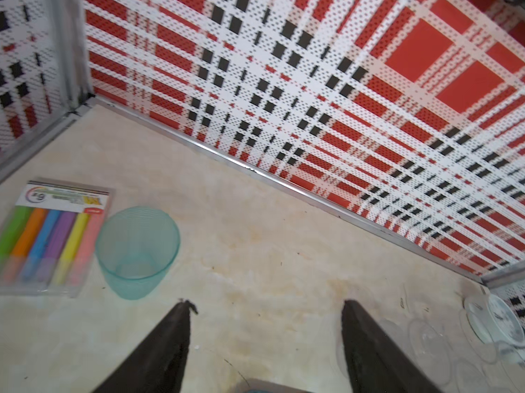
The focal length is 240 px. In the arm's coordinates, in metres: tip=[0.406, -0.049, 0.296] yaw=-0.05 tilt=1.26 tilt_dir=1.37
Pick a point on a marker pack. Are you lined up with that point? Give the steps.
Marker pack: at (45, 238)
Going straight down, the gripper lands at: (162, 382)
Error right in the image ≈ -0.182 m
Error up in the image ≈ 0.126 m
Image right, in the arm's axes = (cos(yaw), sin(yaw)) = (cos(-0.05), sin(-0.05)) = (0.999, -0.050)
Image up, in the arm's axes = (-sin(yaw), cos(yaw)) = (0.050, 0.999)
Move = error right × image right + error up × image up = -0.182 × (0.999, -0.050) + 0.126 × (0.050, 0.999) = (-0.176, 0.135) m
New position = tip + move = (0.406, -0.049) + (-0.176, 0.135) = (0.230, 0.086) m
Distance to move = √((-0.176)² + 0.135²) = 0.222 m
Lined up (within 0.02 m)? 0.222 ≥ 0.02, so no
